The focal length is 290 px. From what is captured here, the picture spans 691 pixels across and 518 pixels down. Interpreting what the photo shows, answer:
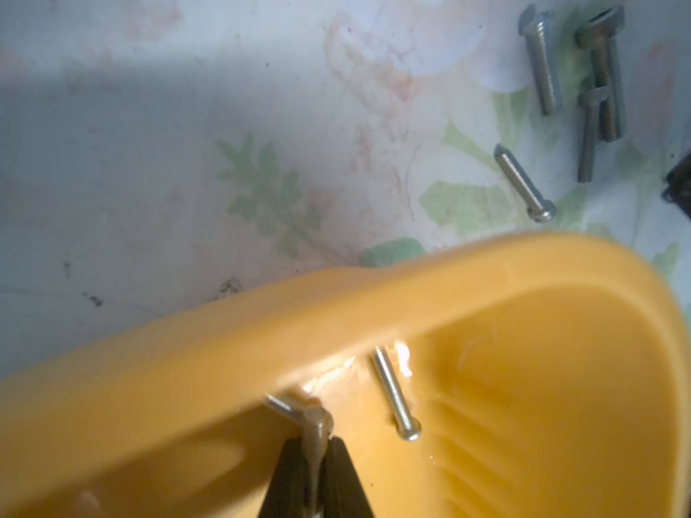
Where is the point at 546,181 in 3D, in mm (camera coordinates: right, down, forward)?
(85, -30, 137)

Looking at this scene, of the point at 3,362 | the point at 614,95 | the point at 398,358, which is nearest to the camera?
the point at 3,362

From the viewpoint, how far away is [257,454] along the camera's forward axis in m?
0.088

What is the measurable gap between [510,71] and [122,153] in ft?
0.434

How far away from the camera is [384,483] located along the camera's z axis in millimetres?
113

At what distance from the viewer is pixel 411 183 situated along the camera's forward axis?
0.345 ft

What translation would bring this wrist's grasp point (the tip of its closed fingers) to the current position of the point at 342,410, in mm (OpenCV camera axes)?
(9, -6, 9)

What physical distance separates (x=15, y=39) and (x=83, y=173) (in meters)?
0.026

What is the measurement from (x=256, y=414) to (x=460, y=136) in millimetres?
114

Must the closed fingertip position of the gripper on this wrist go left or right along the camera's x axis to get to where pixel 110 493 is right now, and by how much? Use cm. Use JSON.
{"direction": "left", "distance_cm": 5.4}

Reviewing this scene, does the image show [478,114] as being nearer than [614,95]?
Yes

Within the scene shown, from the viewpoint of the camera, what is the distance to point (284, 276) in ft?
0.286

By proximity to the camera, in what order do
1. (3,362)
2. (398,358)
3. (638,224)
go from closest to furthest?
(3,362) < (398,358) < (638,224)

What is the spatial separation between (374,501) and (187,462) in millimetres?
74

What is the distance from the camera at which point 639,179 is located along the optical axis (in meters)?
0.169

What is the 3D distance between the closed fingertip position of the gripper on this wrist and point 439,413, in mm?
50

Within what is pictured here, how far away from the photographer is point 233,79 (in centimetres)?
7.6

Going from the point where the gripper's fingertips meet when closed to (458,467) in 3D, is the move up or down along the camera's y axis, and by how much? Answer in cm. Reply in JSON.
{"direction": "down", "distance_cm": 1.8}

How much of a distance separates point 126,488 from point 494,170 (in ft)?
0.519

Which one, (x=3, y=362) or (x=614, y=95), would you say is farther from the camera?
(x=614, y=95)

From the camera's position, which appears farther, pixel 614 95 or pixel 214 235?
pixel 614 95

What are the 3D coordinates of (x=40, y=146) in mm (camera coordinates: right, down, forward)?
(-68, -24, 58)

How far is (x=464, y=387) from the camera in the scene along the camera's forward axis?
0.099 m

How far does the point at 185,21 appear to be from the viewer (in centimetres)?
6.9

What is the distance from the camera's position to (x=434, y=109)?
10.6 cm

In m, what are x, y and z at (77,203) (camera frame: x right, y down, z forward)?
(-0.063, -0.012, 0.062)

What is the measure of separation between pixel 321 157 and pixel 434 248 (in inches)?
2.09
